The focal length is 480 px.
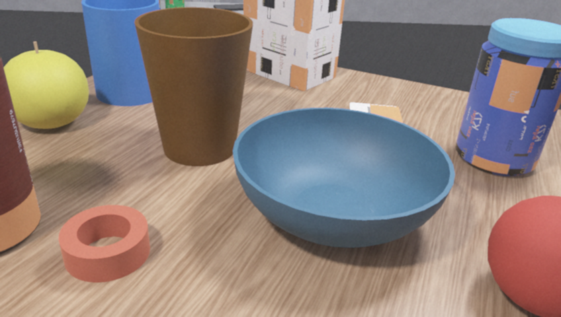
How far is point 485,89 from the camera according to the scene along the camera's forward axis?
0.392 metres

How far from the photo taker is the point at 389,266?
0.312m

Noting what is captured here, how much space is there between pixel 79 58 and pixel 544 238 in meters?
2.791

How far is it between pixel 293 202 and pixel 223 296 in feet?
0.333

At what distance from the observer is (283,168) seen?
38.4cm

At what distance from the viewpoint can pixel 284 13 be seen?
53.5 cm

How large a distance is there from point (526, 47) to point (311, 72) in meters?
0.246

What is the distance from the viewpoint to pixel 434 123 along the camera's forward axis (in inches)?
19.75

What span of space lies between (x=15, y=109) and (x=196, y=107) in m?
0.169

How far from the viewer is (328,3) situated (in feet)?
1.746

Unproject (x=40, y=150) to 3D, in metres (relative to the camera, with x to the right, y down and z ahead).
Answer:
(-0.208, -0.007, 0.415)

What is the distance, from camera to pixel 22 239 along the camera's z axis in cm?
30.8

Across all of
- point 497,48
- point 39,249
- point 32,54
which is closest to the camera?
point 39,249

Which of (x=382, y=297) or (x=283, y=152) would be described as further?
(x=283, y=152)

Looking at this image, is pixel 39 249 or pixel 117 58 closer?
pixel 39 249

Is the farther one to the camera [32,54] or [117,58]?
[117,58]

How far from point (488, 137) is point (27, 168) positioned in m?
0.350

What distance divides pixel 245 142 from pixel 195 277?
106mm

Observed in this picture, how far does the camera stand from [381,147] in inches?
15.44

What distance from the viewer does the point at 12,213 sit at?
0.972ft

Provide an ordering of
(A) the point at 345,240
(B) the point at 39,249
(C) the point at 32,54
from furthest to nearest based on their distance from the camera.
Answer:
(C) the point at 32,54
(B) the point at 39,249
(A) the point at 345,240

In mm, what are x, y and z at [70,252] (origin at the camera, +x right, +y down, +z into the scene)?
(-123, 55, 281)

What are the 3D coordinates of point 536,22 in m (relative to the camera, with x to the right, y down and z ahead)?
(0.213, -0.114, 0.399)
